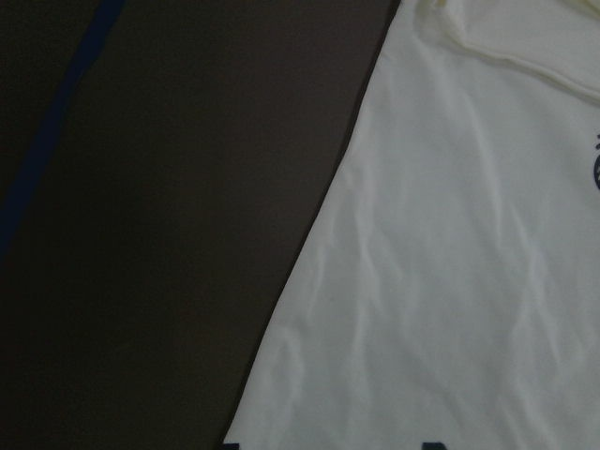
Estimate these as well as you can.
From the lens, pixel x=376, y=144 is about 238 mm away.
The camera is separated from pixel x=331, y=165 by 232 mm.
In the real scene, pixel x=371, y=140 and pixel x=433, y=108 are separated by 42 mm, point to point.
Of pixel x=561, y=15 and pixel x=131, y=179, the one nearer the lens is pixel x=131, y=179.
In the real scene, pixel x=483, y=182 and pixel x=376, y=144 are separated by 67 mm, point to point.
